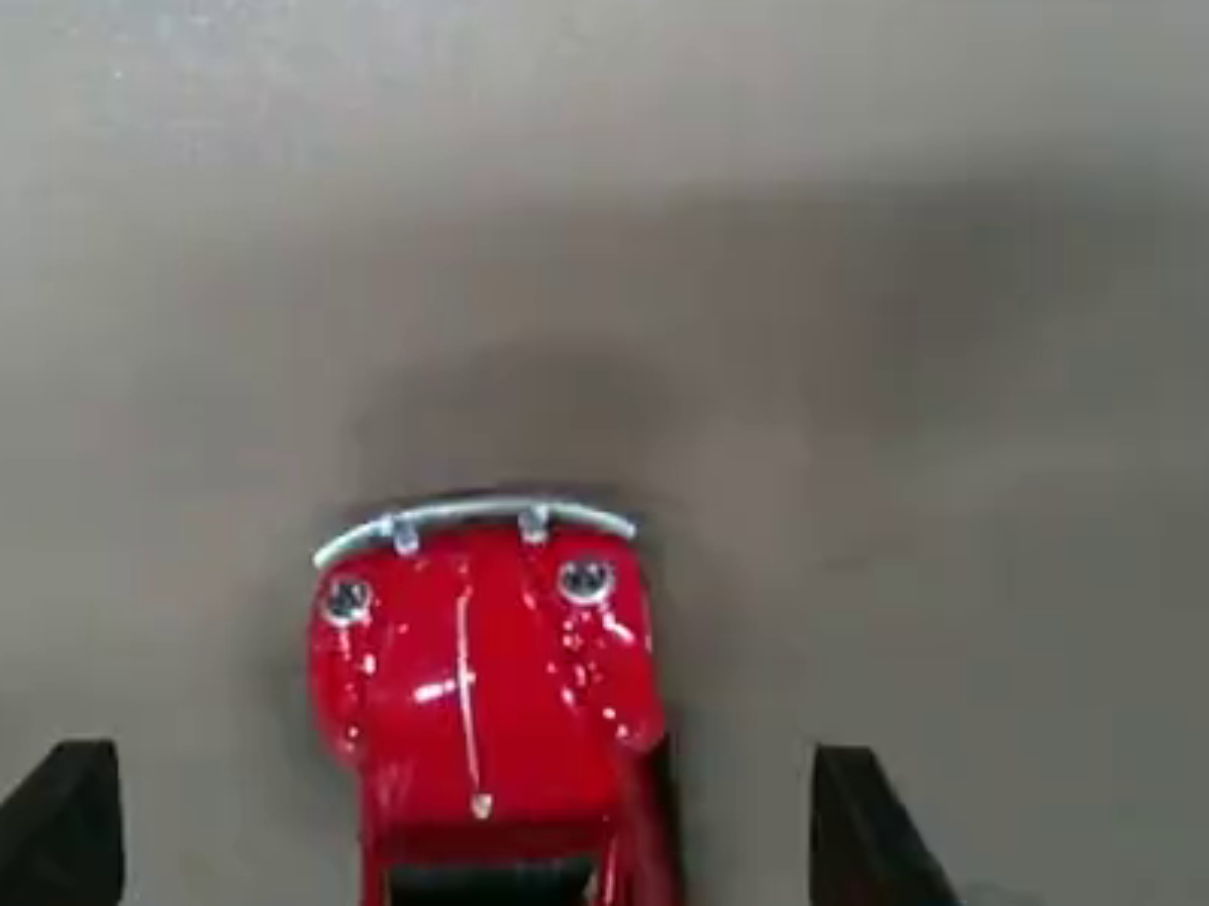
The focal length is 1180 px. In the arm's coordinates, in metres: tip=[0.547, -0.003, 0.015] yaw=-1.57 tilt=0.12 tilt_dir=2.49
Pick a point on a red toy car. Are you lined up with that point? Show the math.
Red toy car: at (504, 804)
Going straight down, the gripper lands at: (473, 764)
Error right in the picture: about 0.005 m
Error up in the picture: about 0.002 m
Picture right, in the arm's axes = (cos(yaw), sin(yaw)) = (cos(-1.57), sin(-1.57)) = (0.001, -1.000)
Picture up, in the arm's axes = (-sin(yaw), cos(yaw)) = (1.000, 0.001)
Move = error right * picture right + error up * picture up = 0.005 * (0.001, -1.000) + 0.002 * (1.000, 0.001) = (0.002, -0.005) m
Target = tip + move = (0.547, -0.003) + (0.002, -0.005) = (0.549, -0.008) m
Length of the move = sqrt(0.002^2 + (-0.005)^2) = 0.005 m
Lined up (within 0.02 m)? 0.005 < 0.02, so yes
